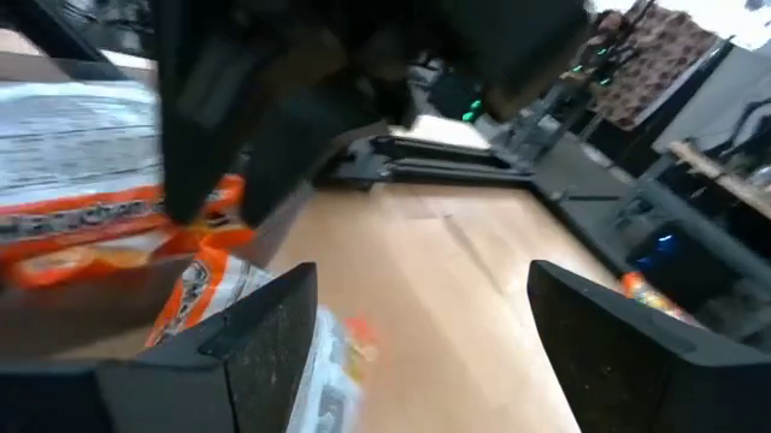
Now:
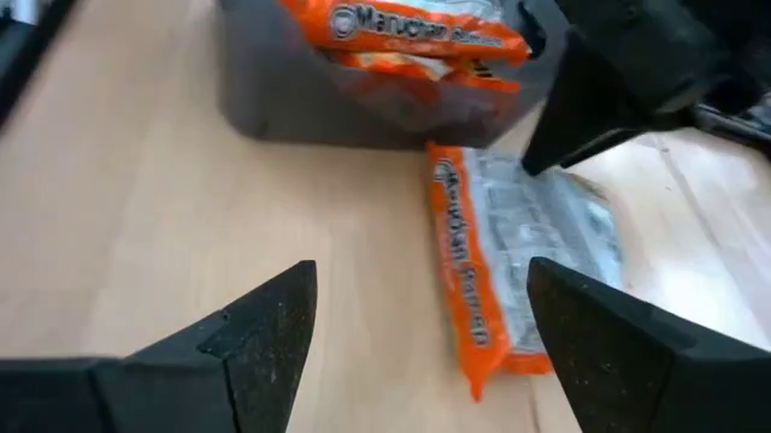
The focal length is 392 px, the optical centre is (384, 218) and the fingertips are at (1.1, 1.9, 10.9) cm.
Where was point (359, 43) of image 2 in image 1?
[19, 252]
